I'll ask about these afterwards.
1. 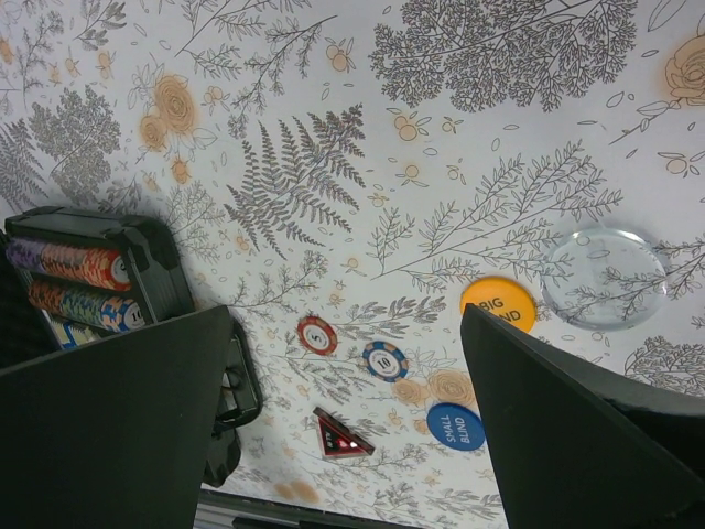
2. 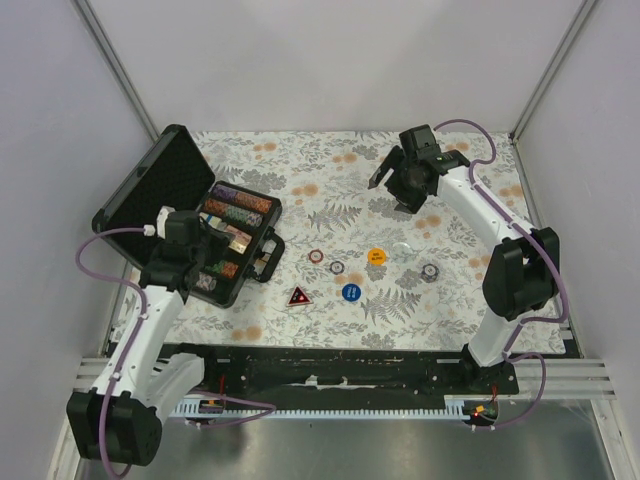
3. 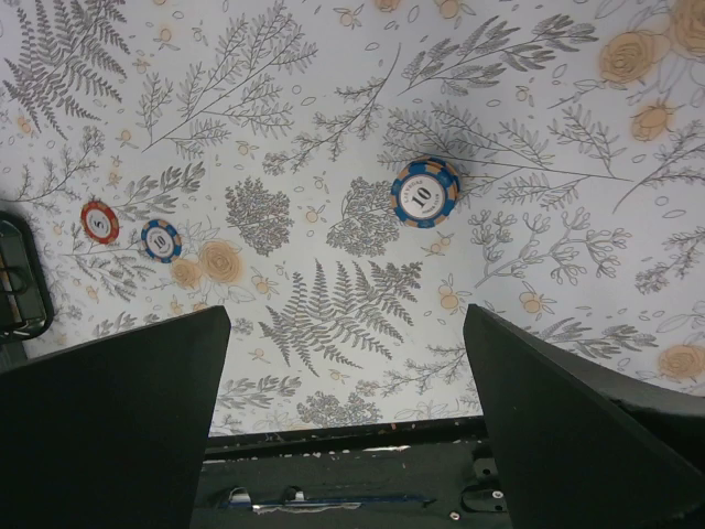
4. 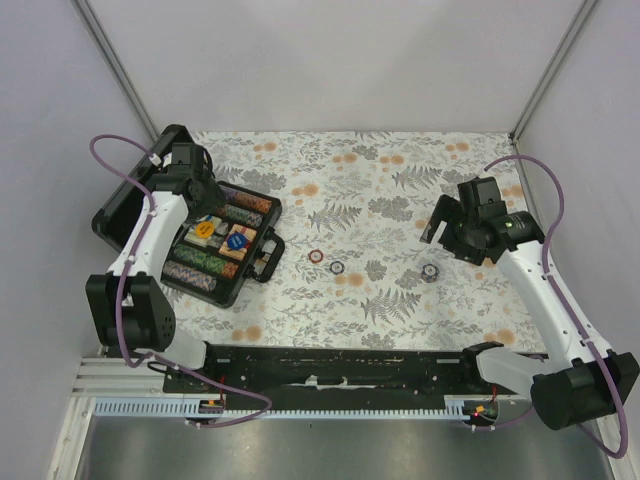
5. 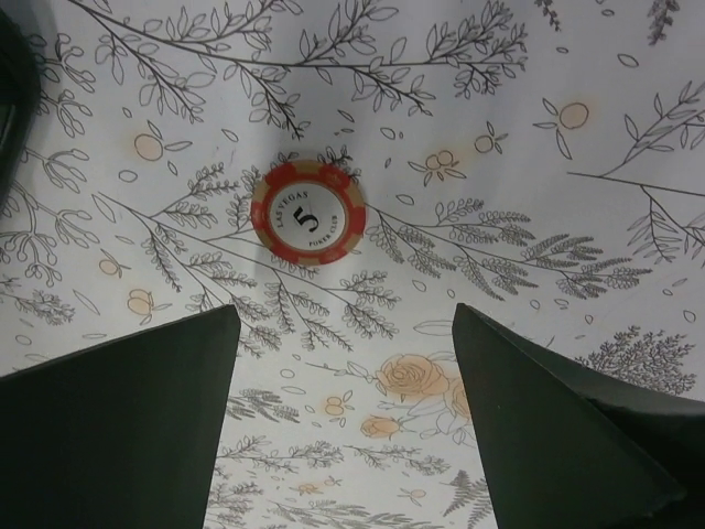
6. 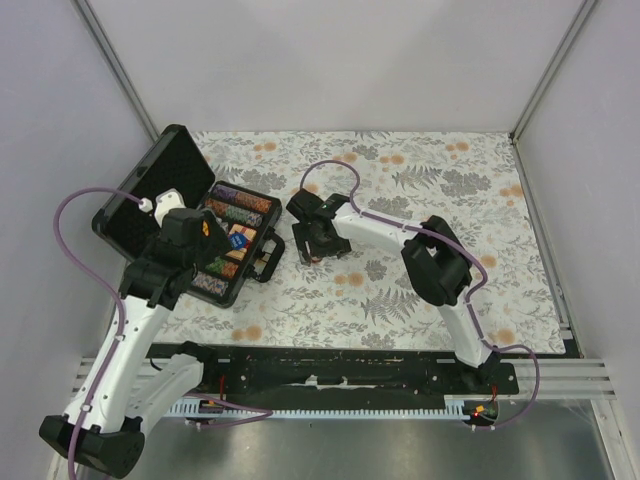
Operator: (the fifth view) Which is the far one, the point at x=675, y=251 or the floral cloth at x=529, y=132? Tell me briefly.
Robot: Looks like the point at x=675, y=251.
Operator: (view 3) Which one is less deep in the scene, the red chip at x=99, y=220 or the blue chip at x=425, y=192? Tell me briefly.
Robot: Should be the blue chip.
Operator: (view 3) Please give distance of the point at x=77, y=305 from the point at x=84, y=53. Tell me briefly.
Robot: About 245 millimeters, straight-line.
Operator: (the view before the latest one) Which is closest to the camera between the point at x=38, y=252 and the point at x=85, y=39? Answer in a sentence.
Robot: The point at x=85, y=39 is the nearer one.
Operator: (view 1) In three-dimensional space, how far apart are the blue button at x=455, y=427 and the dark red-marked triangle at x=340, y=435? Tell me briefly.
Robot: Roughly 126 millimeters in a straight line.
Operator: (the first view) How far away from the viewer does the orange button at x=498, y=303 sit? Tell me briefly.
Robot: 284 millimeters from the camera.
